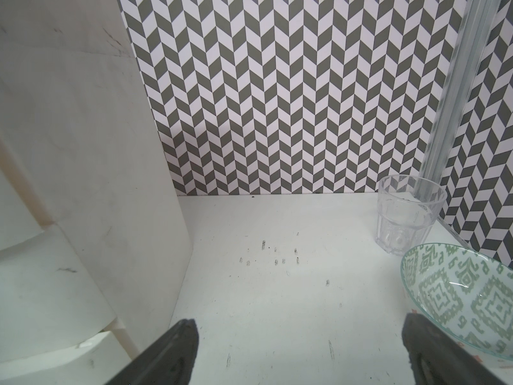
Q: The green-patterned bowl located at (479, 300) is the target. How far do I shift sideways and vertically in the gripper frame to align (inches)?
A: Move the gripper 7.9 in to the right and 3.9 in down.
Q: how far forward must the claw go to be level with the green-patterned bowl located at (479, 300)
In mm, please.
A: 96 mm or so.
